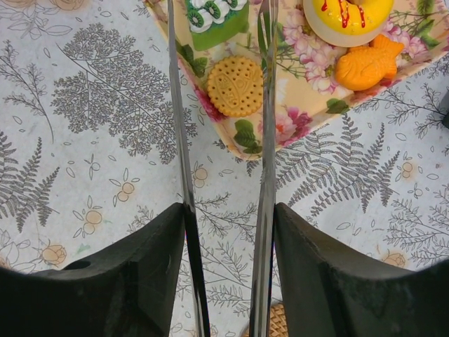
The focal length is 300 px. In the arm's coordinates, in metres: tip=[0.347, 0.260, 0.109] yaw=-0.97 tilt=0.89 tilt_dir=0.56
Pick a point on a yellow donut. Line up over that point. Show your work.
Yellow donut: pixel (348, 21)
Going straight down, the gripper lands at: (224, 196)
Error right in the image ~ 0.092 m
Error up in the image ~ 0.129 m
Image right, in the arm's axes = (cos(yaw), sin(yaw)) = (cos(-0.97), sin(-0.97)) = (0.565, -0.825)
Image up, in the arm's axes = (-sin(yaw), cos(yaw)) = (0.825, 0.565)
Move = error right * image right + error up * image up = 0.092 * (0.565, -0.825) + 0.129 * (0.825, 0.565) = (0.158, -0.003) m
Target = tip + move = (0.347, 0.260) + (0.158, -0.003) = (0.505, 0.257) m
Distance to move = sqrt(0.158**2 + (-0.003)**2) = 0.158 m
Lined up before moving (within 0.02 m)? 0.158 >= 0.02, so no
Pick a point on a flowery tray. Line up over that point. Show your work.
Flowery tray: pixel (315, 100)
Going straight down, the gripper lands at: (224, 196)
Error right in the image ~ 0.076 m
Error up in the image ~ 0.079 m
Image right, in the arm's axes = (cos(yaw), sin(yaw)) = (cos(-0.97), sin(-0.97)) = (0.565, -0.825)
Image up, in the arm's axes = (-sin(yaw), cos(yaw)) = (0.825, 0.565)
Move = error right * image right + error up * image up = 0.076 * (0.565, -0.825) + 0.079 * (0.825, 0.565) = (0.108, -0.018) m
Target = tip + move = (0.347, 0.260) + (0.108, -0.018) = (0.455, 0.242) m
Distance to move = sqrt(0.108**2 + (-0.018)**2) = 0.109 m
Lined up before moving (within 0.02 m)? 0.109 >= 0.02, so no
